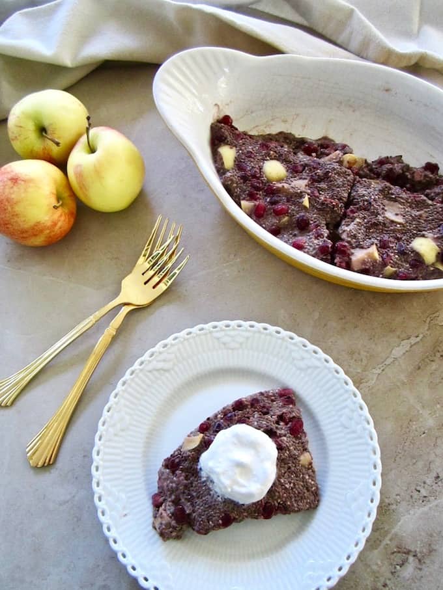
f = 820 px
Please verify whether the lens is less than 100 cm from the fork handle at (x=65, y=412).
Yes

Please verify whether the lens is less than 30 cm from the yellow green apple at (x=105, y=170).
No

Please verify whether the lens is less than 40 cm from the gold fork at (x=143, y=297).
No

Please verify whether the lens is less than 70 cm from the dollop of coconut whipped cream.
Yes

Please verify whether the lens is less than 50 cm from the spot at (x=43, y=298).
No

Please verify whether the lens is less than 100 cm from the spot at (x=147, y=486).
Yes

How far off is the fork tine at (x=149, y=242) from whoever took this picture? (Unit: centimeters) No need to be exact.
About 60 cm

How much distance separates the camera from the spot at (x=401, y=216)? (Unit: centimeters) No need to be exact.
About 57 cm

